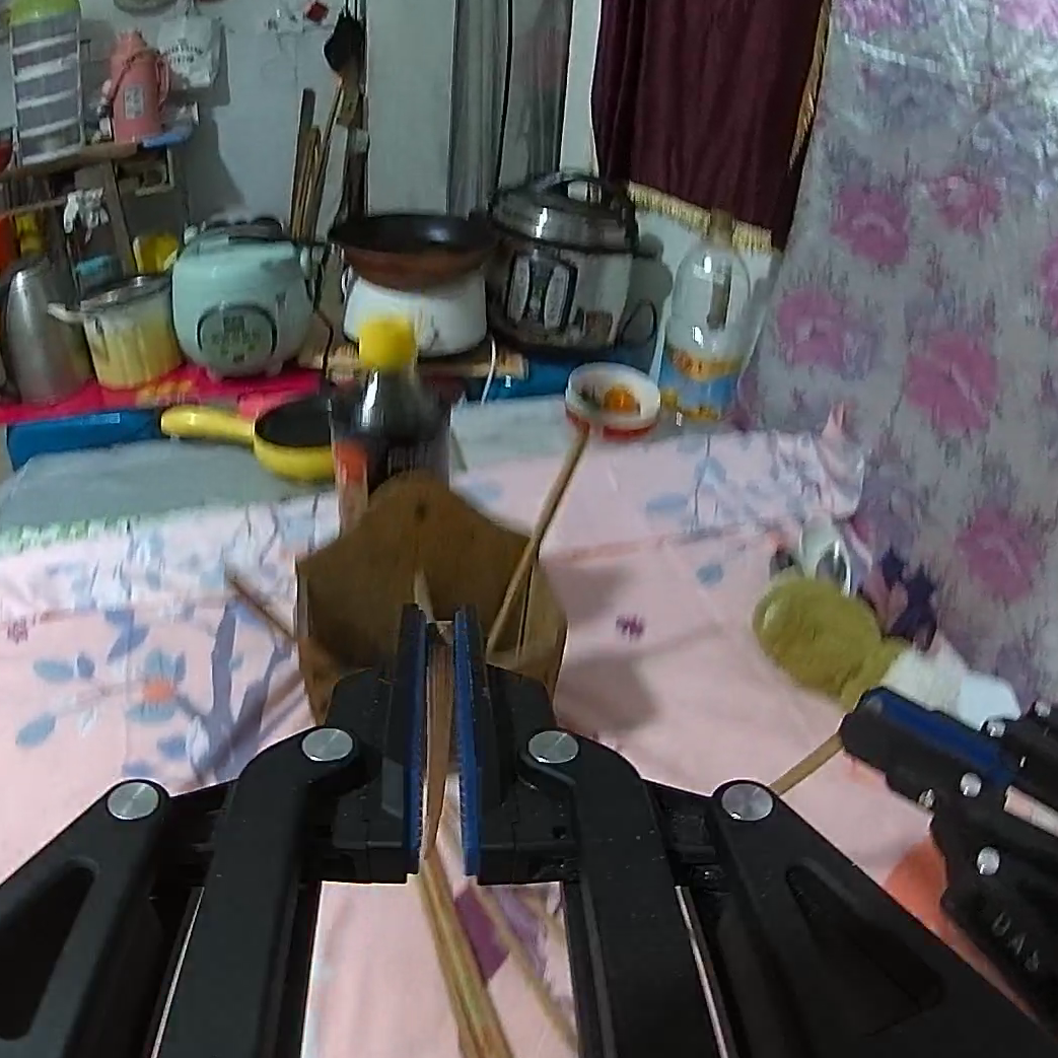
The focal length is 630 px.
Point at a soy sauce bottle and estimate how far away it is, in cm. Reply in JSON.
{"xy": [389, 424], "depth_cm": 36.2}
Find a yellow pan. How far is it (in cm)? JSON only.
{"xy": [287, 438], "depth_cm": 70.4}
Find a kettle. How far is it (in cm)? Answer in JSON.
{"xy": [45, 356], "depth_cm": 83.5}
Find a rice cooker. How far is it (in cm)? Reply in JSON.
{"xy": [569, 236], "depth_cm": 89.6}
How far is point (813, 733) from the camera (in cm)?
38.8
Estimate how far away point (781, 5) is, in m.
0.49
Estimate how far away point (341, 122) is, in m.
2.02
